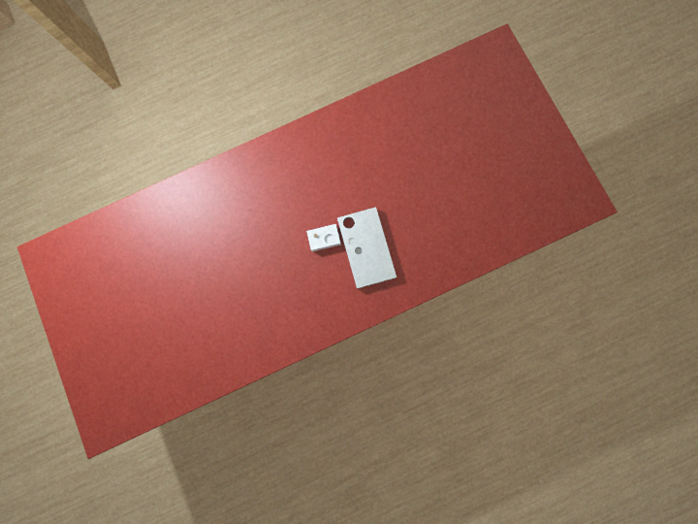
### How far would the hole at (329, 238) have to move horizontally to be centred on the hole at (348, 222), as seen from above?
68 mm

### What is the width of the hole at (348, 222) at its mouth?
32 mm

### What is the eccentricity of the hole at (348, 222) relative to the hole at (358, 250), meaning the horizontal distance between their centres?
80 mm

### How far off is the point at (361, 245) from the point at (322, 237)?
105 mm

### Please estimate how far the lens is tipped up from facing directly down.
8°

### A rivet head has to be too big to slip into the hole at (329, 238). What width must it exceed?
27 mm

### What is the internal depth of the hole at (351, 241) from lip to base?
4 mm

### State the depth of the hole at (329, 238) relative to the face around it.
6 mm

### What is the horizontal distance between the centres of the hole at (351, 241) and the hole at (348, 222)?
50 mm

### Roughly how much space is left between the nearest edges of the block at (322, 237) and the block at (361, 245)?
8 mm

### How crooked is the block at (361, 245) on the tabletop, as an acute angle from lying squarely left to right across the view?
75°

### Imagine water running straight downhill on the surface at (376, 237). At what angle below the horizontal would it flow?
0°

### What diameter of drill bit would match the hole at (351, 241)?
19 mm

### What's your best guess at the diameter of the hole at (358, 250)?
20 mm

